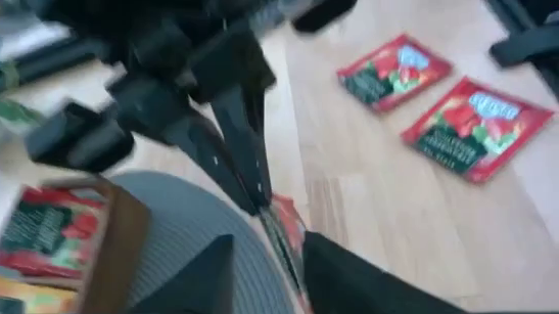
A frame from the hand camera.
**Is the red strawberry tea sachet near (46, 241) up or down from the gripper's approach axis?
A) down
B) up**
A

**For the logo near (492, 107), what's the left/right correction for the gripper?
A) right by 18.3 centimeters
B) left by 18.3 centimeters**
A

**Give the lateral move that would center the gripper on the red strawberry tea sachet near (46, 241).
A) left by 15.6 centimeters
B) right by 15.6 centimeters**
A

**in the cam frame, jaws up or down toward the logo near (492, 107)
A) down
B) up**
B

